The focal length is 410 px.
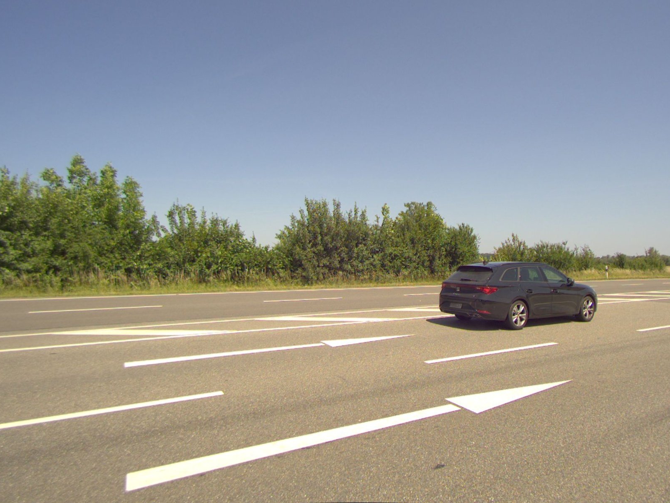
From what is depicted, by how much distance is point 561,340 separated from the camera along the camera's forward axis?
23.9 ft

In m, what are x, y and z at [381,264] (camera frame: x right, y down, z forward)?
(2.86, 0.77, 24.95)

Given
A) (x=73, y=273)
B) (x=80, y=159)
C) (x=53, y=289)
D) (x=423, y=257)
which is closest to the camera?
(x=53, y=289)

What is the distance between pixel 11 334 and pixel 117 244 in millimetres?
12354

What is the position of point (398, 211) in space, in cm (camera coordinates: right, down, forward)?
(437, -263, 2813)

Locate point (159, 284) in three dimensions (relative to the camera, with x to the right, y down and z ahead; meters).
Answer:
(-7.50, 1.38, 18.26)

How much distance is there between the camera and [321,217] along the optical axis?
23.7 m

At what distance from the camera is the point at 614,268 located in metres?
37.2

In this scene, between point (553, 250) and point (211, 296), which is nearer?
point (211, 296)

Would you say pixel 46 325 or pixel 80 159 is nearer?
pixel 46 325

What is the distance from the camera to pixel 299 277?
2279 centimetres

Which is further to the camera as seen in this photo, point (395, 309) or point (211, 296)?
point (211, 296)

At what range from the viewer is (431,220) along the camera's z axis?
27.3 metres

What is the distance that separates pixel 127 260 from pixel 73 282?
2.57 metres

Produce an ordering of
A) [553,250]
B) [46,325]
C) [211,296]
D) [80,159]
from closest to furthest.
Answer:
1. [46,325]
2. [211,296]
3. [80,159]
4. [553,250]

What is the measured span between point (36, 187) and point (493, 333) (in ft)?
65.6

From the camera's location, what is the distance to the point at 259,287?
58.3ft

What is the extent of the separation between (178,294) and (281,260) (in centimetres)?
868

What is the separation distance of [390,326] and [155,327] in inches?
186

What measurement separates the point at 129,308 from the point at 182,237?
1061 cm

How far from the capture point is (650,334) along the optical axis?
26.0 feet

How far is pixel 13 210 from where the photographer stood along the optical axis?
1702 centimetres

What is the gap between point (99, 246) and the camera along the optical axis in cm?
1899
